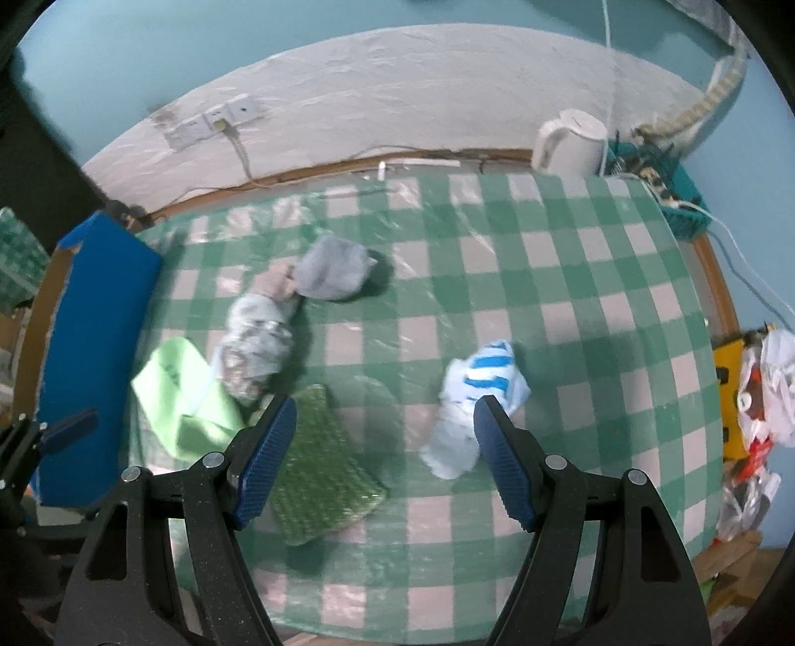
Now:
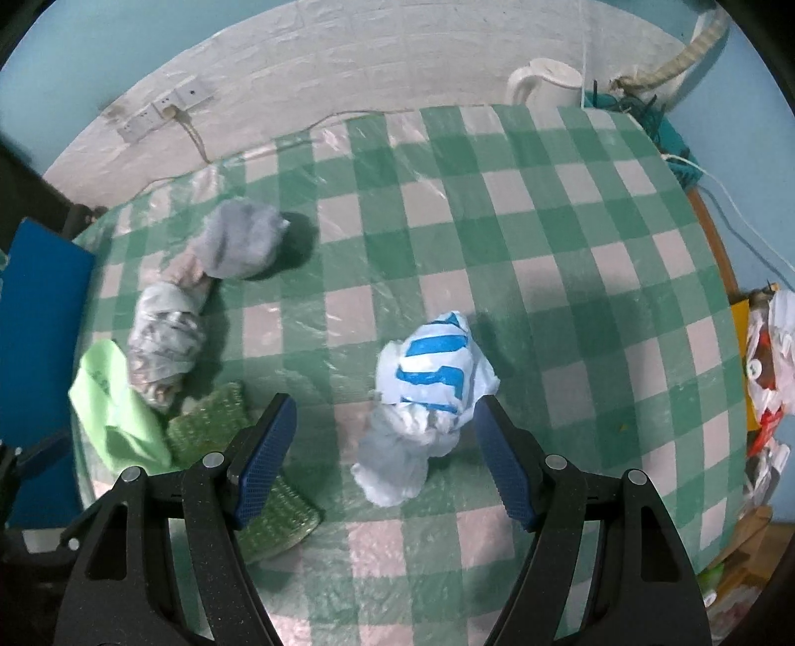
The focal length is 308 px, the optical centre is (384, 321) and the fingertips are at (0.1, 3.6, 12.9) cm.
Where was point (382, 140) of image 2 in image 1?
[446, 198]
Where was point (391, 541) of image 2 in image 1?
[443, 514]
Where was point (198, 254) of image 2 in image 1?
[298, 276]
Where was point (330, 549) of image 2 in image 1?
[390, 521]
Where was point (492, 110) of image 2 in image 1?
[532, 178]
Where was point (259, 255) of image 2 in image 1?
[352, 284]
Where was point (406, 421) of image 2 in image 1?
[469, 414]
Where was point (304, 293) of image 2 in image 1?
[382, 318]
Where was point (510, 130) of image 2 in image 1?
[545, 197]
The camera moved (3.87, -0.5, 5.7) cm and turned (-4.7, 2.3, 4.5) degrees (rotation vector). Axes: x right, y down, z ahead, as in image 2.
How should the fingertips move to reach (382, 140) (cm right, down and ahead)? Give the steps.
In image 1: (446, 198)
Lens distortion: too large to triangulate
Depth by eye ~ 20.1 cm
Right of the camera ~ -0.1 cm
Down from the camera ~ -13.5 cm
From the fingertips = (right, down, depth) - fingertips = (-0.1, -13.5, 20.1) - (0.1, 3.6, 12.9) = (-0.2, -17.1, 7.2) cm
If I closed now, would that point be between the fingertips? no
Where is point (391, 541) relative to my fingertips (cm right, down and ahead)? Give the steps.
In image 1: (443, 514)
Lens distortion: too large to triangulate
Depth by eye ~ 13.7 cm
Right of the camera ~ 0.4 cm
Down from the camera ~ 12.1 cm
From the fingertips = (right, down, depth) - fingertips = (0.4, 12.1, 13.7) - (0.1, 3.6, 12.9) = (0.3, 8.5, 0.8) cm
If I closed now, would that point be between the fingertips? no
